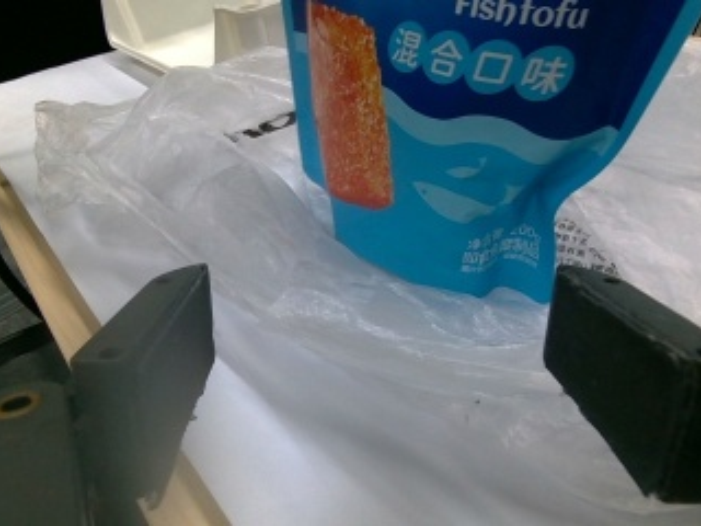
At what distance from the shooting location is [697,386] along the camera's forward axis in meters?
0.07

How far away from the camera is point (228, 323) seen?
211 mm

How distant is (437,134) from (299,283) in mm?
96

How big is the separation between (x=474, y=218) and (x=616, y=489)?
99 mm

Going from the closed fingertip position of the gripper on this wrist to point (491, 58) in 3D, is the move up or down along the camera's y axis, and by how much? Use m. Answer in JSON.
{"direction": "up", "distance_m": 0.068}

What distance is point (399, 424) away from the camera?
6.62 inches

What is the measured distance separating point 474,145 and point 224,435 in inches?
5.31

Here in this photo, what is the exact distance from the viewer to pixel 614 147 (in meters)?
0.15

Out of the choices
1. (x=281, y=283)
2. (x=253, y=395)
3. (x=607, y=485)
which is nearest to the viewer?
(x=607, y=485)

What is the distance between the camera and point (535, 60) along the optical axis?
14.1 cm

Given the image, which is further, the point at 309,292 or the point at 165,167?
the point at 165,167

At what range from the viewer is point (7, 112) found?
1.394 feet

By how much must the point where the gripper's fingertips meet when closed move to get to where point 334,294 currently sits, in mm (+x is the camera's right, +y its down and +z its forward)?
(-13, 8, 105)

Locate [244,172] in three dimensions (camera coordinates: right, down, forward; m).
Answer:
(-0.069, -0.059, 0.307)

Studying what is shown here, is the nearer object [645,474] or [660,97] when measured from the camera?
[645,474]

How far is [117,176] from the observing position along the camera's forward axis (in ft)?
1.05

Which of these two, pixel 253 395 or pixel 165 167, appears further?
pixel 165 167

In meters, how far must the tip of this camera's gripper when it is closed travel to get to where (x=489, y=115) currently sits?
0.08

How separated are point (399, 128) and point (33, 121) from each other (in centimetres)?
38.2

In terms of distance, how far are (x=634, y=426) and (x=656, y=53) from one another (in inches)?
4.34

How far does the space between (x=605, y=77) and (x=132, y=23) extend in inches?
20.27

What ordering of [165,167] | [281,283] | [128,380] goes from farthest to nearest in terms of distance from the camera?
[165,167], [281,283], [128,380]

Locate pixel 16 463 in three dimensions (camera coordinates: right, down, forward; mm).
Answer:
(-36, 22, 51)

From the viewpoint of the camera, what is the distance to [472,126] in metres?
0.16

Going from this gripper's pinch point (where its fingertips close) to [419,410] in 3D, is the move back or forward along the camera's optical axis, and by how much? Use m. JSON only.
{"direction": "forward", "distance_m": 0.059}

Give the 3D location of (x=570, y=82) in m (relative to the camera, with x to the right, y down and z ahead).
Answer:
(0.065, -0.053, 0.142)

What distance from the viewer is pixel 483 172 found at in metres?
0.17
